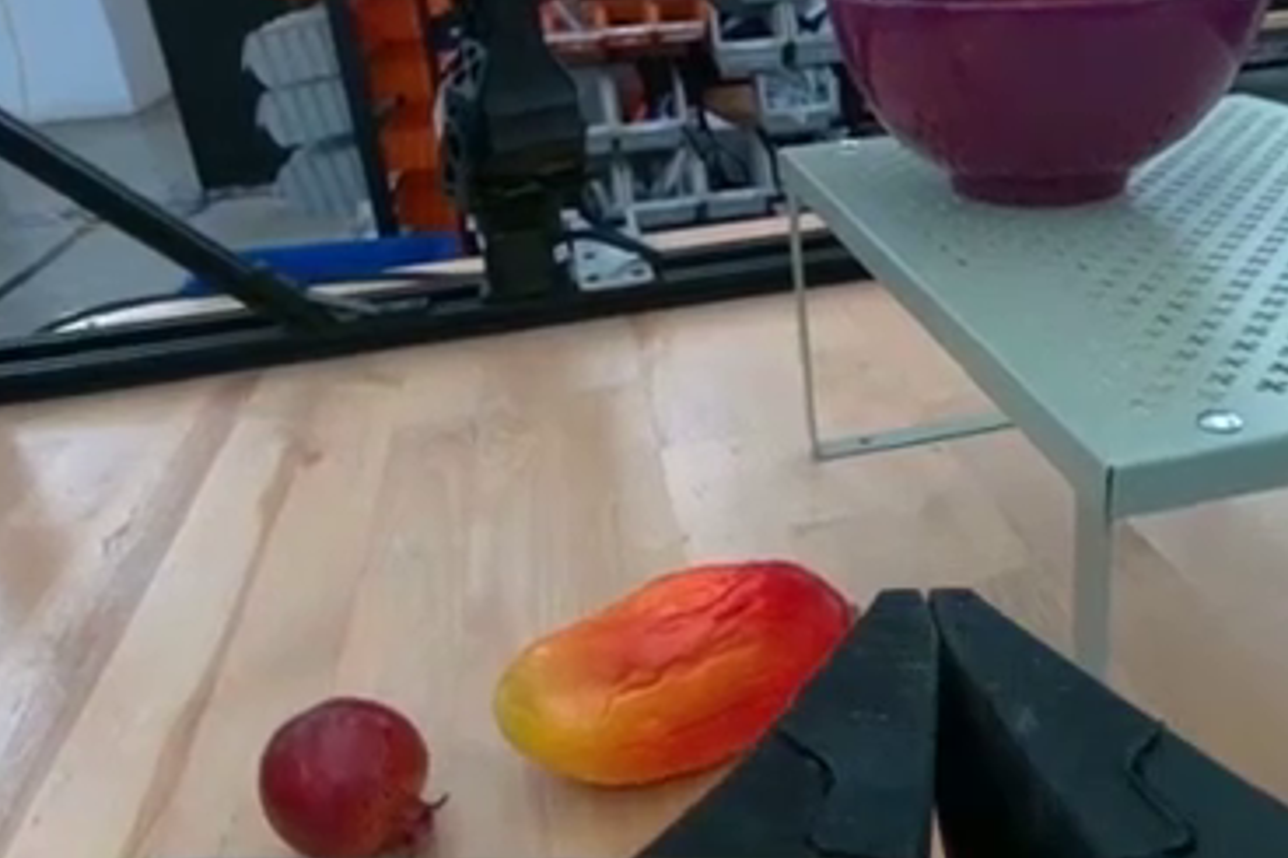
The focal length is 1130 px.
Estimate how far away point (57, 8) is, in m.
4.661
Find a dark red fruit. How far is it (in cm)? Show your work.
Position in the image: (341, 761)
Endpoints: (260, 779), (425, 779)
Apparent size = 425 - 260 = 165 px
Actual size ~ 4.8 cm
Depth = focal length * actual size / apparent size = 1130 * 4.8 / 165 = 32.9 cm
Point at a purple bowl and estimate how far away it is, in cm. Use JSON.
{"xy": [1034, 96], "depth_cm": 34.8}
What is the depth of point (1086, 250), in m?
0.354
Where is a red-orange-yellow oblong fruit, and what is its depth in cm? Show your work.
Position in the image: (652, 691)
Endpoints: (531, 755), (837, 591)
Apparent size = sqrt((837 - 531)**2 + (755 - 591)**2) = 347 px
Actual size ~ 11.3 cm
Depth = focal length * actual size / apparent size = 1130 * 11.3 / 347 = 36.8 cm
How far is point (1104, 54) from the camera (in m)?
0.337
